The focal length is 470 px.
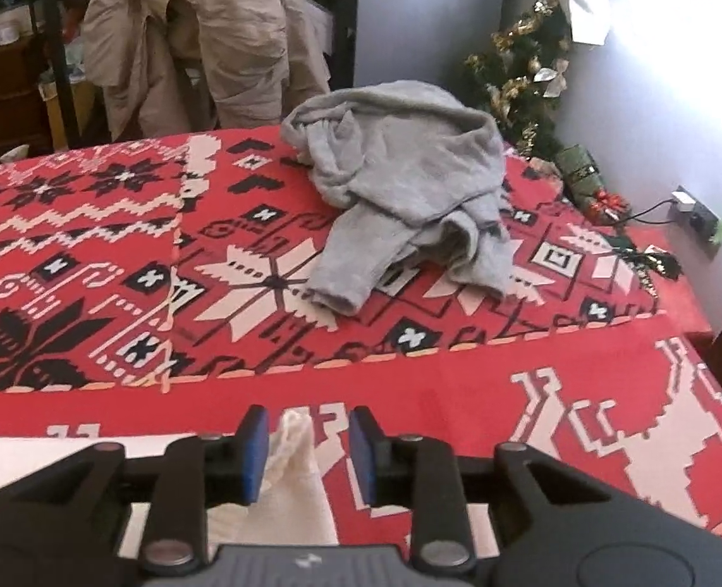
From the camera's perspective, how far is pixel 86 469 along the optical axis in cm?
7.2

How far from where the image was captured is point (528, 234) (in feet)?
1.080

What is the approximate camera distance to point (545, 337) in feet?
0.823

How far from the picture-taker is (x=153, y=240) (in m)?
0.291

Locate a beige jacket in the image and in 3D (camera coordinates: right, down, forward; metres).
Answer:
[200, 19], at (-0.306, -0.556, 0.788)

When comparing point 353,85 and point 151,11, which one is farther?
point 353,85

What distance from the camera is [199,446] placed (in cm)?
8.4

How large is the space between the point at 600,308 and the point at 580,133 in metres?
1.123

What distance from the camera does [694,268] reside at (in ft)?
2.772

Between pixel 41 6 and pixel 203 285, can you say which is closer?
pixel 203 285

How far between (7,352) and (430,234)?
0.843 ft

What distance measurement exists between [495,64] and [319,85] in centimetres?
59.9

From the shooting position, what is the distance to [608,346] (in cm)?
24.9

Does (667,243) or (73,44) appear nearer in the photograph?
(667,243)

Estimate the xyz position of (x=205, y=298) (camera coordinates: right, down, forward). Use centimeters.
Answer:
(-8.6, 0.2, 25.2)

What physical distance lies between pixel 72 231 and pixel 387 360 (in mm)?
243

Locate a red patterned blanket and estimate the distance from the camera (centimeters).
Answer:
[390,386], 21.9 centimeters

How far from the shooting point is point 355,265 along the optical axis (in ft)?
0.852

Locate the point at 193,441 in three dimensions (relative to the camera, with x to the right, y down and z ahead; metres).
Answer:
(-0.033, 0.030, 0.087)
